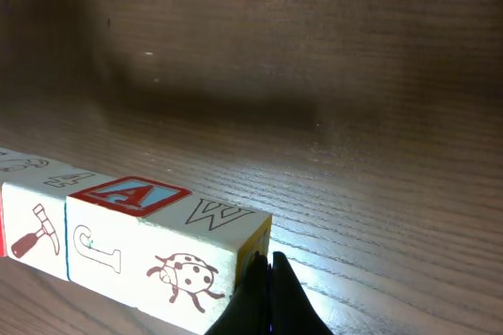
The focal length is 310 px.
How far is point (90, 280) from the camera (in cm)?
9.9
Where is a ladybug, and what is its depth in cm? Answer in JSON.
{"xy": [185, 272], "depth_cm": 8.5}
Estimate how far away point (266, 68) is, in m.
0.173
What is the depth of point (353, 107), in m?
0.162
